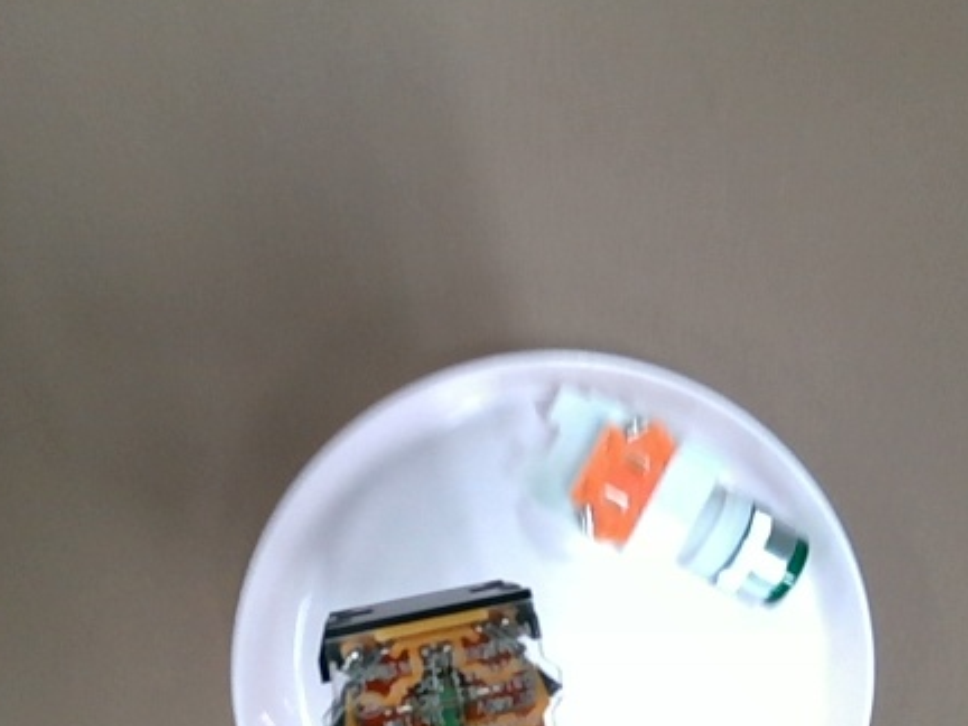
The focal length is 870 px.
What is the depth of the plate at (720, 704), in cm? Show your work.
True size: about 18.3 cm
Edges: (254, 553), (871, 667)
Size in pixels = sqrt((871 - 254)^2 + (667 - 553)^2) = 627 px
Depth = focal length * true size / size in pixels = 870 * 18.3 / 627 = 25.4 cm
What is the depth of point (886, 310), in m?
0.265
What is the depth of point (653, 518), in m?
0.237
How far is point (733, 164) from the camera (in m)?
0.262
